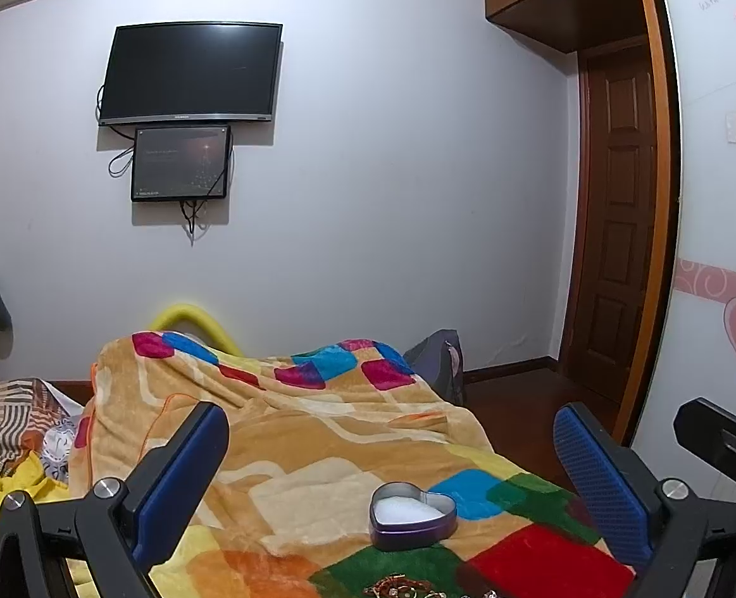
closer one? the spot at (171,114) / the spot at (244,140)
spot at (171,114)
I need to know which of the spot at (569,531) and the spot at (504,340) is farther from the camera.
spot at (504,340)
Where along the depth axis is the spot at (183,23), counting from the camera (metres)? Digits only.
1.14
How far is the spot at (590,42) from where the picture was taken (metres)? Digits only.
1.59
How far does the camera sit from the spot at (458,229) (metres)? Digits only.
1.85
